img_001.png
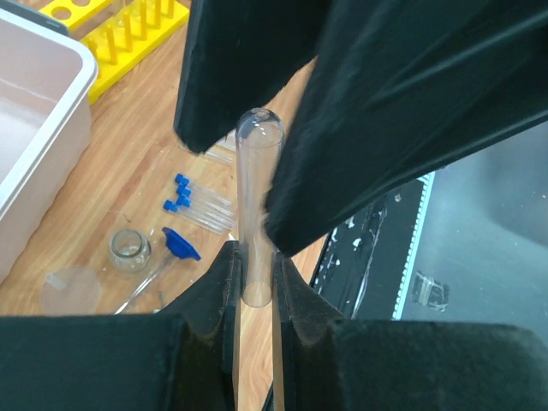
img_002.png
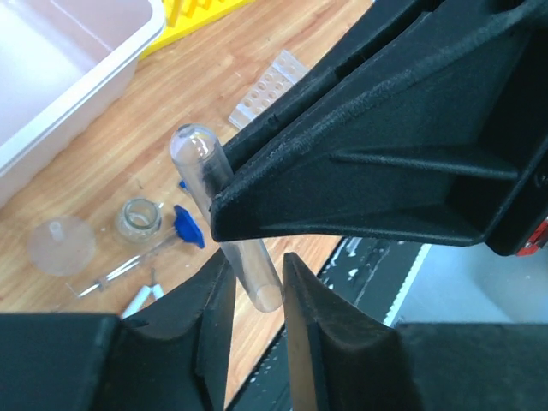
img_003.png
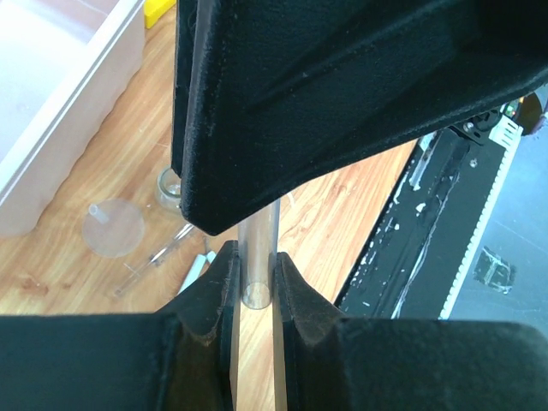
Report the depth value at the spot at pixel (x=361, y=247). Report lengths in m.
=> 0.452m
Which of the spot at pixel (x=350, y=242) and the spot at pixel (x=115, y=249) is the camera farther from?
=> the spot at pixel (x=350, y=242)
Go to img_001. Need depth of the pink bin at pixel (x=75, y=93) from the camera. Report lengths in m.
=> 0.340m
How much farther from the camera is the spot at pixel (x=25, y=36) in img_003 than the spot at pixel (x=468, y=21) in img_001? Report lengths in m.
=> 0.342m
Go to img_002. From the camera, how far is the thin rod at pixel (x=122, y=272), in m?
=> 0.398m
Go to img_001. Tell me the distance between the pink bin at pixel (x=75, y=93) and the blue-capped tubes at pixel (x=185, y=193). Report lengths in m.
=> 0.182m
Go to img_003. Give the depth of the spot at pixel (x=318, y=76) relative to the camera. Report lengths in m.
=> 0.066m
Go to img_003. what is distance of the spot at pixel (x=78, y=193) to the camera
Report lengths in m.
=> 0.388m
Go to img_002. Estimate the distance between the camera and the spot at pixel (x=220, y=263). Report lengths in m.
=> 0.121m
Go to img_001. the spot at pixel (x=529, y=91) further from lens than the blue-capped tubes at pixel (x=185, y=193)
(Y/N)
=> N
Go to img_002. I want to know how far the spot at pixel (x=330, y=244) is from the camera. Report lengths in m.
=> 0.528m
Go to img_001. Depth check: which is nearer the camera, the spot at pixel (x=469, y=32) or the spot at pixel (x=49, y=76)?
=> the spot at pixel (x=469, y=32)
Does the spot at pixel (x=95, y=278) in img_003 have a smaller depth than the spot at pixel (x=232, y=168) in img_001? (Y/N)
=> Y
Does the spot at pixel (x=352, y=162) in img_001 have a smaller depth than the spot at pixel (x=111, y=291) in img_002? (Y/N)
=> Y
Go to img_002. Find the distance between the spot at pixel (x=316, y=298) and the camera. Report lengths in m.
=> 0.093m
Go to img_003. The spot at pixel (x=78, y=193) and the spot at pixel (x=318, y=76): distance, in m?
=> 0.390m
